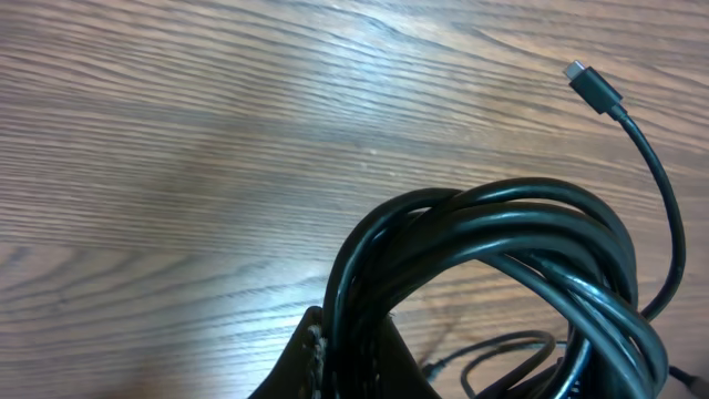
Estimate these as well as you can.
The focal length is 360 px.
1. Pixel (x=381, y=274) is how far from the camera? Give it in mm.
It's roughly 92 mm from the lens.
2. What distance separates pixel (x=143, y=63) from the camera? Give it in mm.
Maybe 196 mm.
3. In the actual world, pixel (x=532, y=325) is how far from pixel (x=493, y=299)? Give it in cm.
4.8 cm
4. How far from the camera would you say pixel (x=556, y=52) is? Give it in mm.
Roughly 237 mm.
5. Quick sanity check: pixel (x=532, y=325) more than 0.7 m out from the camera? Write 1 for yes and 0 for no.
0
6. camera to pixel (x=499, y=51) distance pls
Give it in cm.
It's roughly 23.0 cm from the lens.
